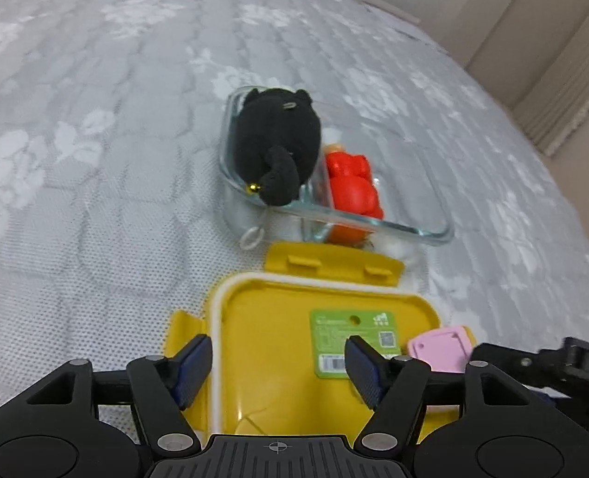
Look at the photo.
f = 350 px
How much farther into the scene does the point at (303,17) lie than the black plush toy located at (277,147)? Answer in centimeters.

42.0

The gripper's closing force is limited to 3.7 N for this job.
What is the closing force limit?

3.7 N

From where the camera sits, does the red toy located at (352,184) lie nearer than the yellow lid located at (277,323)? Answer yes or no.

no

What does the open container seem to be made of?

Clear glass or plastic

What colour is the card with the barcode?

Green

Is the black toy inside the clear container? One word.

Yes

